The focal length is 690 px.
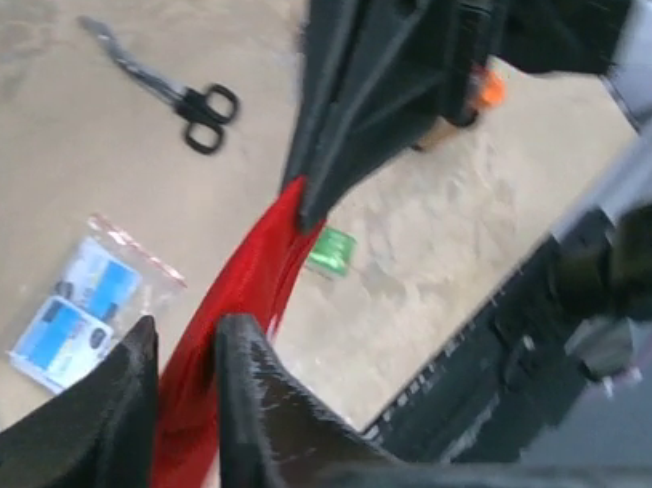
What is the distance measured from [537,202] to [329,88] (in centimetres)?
52.9

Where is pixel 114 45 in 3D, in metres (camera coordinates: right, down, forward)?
(-0.165, -0.155, 0.515)

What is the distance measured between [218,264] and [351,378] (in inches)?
5.61

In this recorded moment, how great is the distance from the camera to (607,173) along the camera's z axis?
0.780m

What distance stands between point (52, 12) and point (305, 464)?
511mm

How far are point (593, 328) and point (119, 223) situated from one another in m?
0.453

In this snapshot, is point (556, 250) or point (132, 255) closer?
point (132, 255)

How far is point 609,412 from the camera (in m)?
0.688

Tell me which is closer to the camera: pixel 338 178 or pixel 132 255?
pixel 338 178

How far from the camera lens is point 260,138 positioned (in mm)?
568

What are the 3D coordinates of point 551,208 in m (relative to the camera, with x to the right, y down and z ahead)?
(0.223, -0.036, 0.725)

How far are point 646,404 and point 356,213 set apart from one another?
352 millimetres

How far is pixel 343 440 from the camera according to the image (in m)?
0.088

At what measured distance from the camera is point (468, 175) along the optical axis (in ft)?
2.224

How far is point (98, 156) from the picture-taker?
0.494 metres

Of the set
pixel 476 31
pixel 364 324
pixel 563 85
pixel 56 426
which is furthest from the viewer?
pixel 563 85

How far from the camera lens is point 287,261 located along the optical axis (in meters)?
0.229

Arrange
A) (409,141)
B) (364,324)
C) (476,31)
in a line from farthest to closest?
(364,324), (409,141), (476,31)

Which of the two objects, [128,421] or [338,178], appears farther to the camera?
[338,178]

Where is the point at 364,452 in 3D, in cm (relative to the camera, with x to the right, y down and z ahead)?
(0.4, 2.4, 8.3)

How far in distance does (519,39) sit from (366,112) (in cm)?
12.1

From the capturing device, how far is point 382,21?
22.3 cm

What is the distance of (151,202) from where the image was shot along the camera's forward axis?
508mm
